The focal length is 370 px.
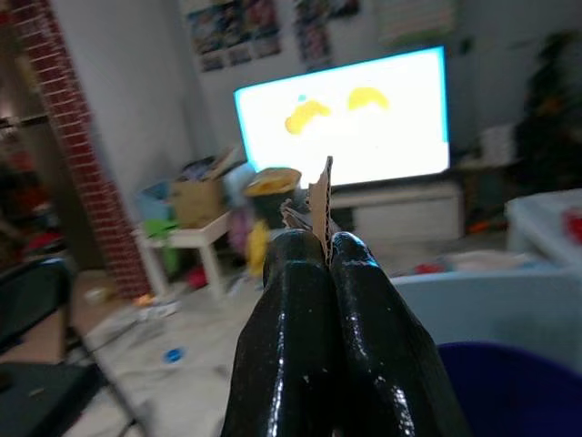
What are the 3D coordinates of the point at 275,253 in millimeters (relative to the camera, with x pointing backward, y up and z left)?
(-83, -8, 4)

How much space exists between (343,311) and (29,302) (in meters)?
0.98

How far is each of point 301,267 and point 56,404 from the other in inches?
40.76

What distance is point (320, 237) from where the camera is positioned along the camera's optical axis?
93 mm

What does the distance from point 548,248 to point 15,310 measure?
1269 mm

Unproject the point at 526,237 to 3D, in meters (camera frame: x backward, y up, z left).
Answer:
(-1.182, -0.067, -0.749)

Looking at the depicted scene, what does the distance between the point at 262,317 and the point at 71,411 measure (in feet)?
3.39

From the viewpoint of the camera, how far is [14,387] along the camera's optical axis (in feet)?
2.97

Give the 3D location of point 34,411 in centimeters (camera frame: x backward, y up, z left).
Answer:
(-83.1, -44.3, 58.9)

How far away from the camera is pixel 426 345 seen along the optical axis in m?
0.06

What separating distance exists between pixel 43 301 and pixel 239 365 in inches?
38.99

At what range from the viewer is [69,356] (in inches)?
38.74

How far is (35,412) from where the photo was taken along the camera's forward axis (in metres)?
0.83

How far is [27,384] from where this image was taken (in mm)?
903

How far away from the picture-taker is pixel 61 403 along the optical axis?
846mm

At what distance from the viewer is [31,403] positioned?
851 mm

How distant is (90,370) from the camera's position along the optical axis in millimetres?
919
